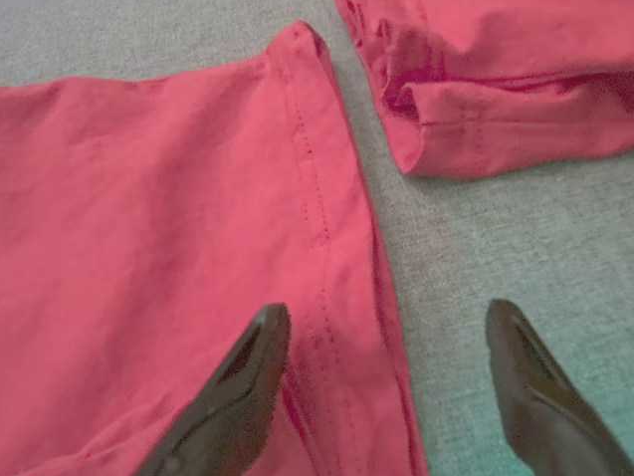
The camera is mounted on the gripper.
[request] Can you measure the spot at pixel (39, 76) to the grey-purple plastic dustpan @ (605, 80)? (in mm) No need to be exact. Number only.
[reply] no grey-purple plastic dustpan in this image
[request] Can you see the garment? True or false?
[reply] true
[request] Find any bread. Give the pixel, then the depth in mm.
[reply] no bread visible
